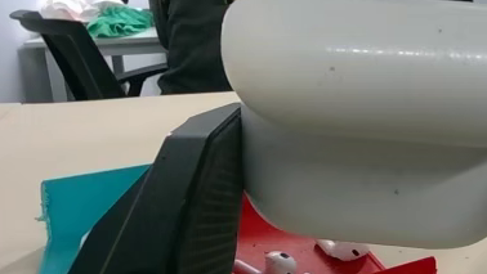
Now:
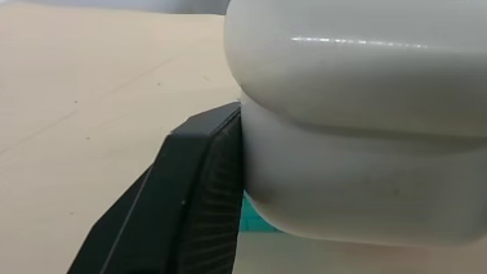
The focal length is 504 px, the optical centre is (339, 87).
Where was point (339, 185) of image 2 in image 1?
moved
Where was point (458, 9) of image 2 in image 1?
moved
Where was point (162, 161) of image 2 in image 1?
on the gripper
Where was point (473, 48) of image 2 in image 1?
moved
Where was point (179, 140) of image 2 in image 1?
on the gripper
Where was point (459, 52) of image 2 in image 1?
moved
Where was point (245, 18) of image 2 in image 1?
moved
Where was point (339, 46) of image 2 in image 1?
moved
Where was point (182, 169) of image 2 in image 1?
on the gripper
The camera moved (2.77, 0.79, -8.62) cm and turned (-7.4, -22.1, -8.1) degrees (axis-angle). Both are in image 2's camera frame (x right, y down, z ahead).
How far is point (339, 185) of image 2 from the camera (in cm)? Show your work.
Match in image 1: it moved, so can't triangulate
Depth by eye ≈ 8.7 cm
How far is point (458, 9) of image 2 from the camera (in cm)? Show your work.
Match in image 1: it moved, so can't triangulate
Depth by eye ≈ 7.7 cm
